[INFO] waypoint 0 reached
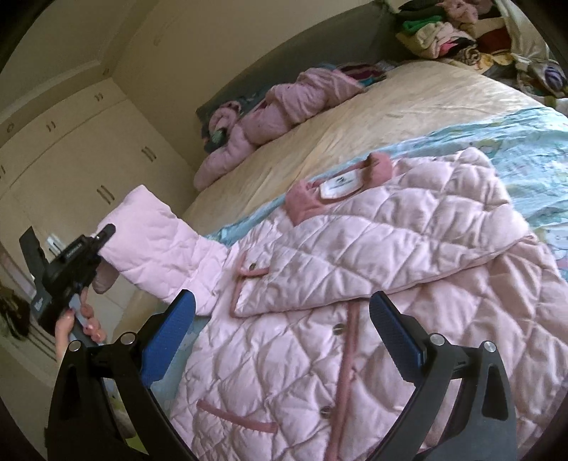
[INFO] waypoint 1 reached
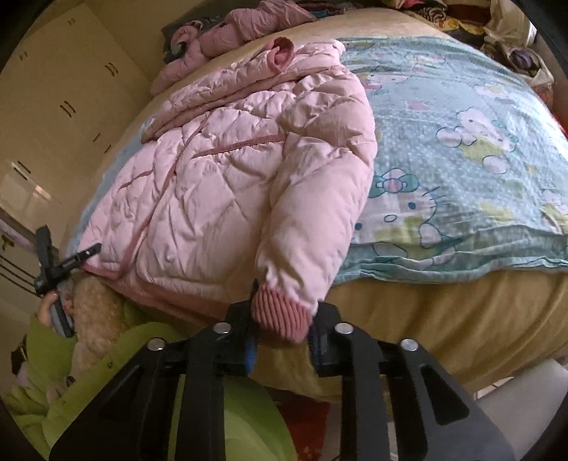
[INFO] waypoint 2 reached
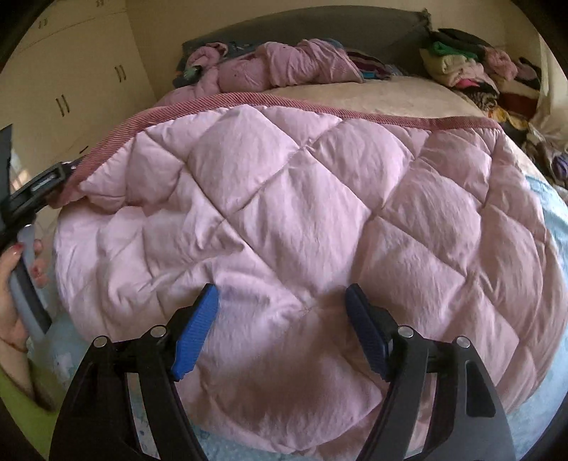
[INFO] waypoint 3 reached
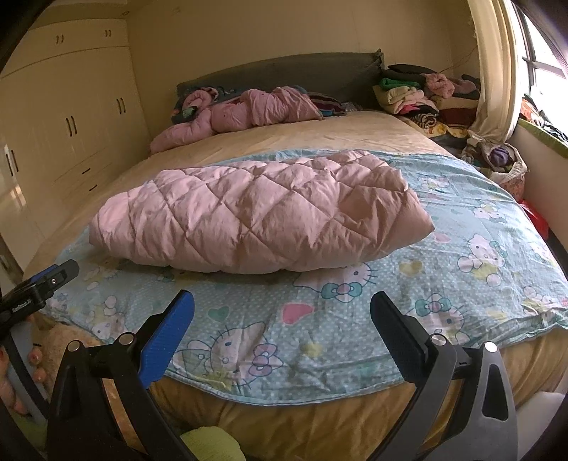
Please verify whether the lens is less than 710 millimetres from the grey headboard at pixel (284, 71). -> No.
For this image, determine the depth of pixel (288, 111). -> 1325 millimetres or so.
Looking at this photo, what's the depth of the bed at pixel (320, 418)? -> Close to 151 millimetres.
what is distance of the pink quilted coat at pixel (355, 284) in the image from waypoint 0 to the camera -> 235 millimetres.
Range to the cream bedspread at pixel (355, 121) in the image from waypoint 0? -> Roughly 734 millimetres.
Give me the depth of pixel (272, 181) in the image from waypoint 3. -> 312 millimetres from the camera.
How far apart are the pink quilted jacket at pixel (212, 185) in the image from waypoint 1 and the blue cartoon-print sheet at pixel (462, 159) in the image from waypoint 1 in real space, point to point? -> They're about 259 millimetres apart.
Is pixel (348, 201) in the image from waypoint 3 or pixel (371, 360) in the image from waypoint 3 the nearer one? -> Pixel (371, 360) in the image from waypoint 3 is nearer the lens.
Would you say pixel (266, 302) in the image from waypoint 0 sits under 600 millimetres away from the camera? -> Yes.
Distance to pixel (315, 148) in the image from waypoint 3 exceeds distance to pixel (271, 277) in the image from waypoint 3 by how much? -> Close to 499 millimetres.
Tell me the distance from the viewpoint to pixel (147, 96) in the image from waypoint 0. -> Somewhere near 1997 millimetres.
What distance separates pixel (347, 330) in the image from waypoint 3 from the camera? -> About 221 millimetres from the camera.
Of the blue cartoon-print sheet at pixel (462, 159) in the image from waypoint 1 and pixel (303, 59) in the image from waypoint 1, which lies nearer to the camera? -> Going with the blue cartoon-print sheet at pixel (462, 159) in the image from waypoint 1.
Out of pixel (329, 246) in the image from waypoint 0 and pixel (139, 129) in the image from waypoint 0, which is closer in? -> Pixel (329, 246) in the image from waypoint 0 is nearer the lens.
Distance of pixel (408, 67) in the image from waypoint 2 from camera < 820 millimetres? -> No.
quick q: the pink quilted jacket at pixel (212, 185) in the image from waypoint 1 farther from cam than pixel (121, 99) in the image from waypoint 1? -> No.
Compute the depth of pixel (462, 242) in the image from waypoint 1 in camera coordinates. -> Looks like 123 millimetres.
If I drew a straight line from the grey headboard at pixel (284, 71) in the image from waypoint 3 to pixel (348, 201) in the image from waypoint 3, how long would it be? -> Around 2089 millimetres.
